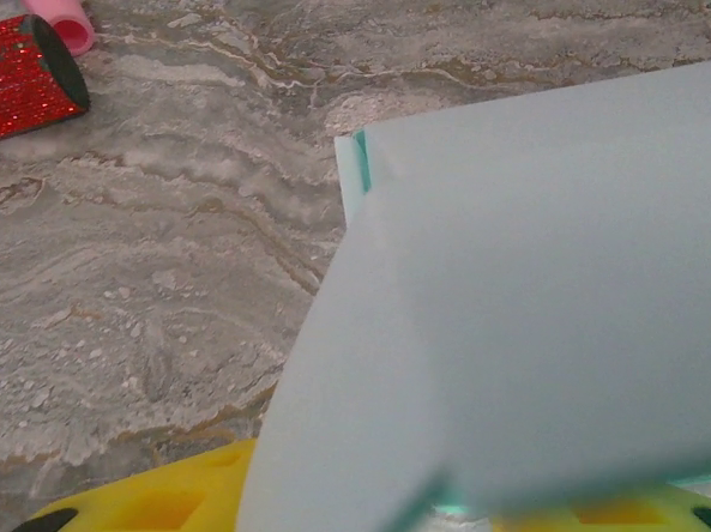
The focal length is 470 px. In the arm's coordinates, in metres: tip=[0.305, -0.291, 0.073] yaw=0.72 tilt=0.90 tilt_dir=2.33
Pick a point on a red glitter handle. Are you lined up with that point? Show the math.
Red glitter handle: pixel (34, 78)
Spot straight below the gripper: (380, 465)
Gap right in the picture ~ -0.137 m
Gap up in the picture ~ 0.146 m
Picture right, in the arm's axes = (cos(yaw), sin(yaw)) = (cos(0.72), sin(0.72)) = (0.752, 0.659)
Picture up, in the arm's axes = (-sin(yaw), cos(yaw)) = (-0.659, 0.752)
Move = gap right * picture right + gap up * picture up = -0.137 * (0.752, 0.659) + 0.146 * (-0.659, 0.752) = (-0.199, 0.020) m
New position = tip + move = (0.305, -0.291) + (-0.199, 0.020) = (0.106, -0.271) m
Length of the move = sqrt((-0.199)**2 + 0.020**2) = 0.200 m
Lined up (within 0.02 m)? 0.200 >= 0.02, so no
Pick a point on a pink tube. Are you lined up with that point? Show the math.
Pink tube: pixel (78, 29)
Spot straight below the gripper: (380, 465)
Gap right in the picture ~ -0.144 m
Gap up in the picture ~ 0.197 m
Picture right, in the arm's axes = (cos(yaw), sin(yaw)) = (cos(0.72), sin(0.72)) = (0.752, 0.659)
Picture up, in the arm's axes = (-sin(yaw), cos(yaw)) = (-0.659, 0.752)
Move = gap right * picture right + gap up * picture up = -0.144 * (0.752, 0.659) + 0.197 * (-0.659, 0.752) = (-0.238, 0.053) m
New position = tip + move = (0.305, -0.291) + (-0.238, 0.053) = (0.067, -0.238) m
Length of the move = sqrt((-0.238)**2 + 0.053**2) = 0.244 m
Lined up (within 0.02 m)? 0.244 >= 0.02, so no
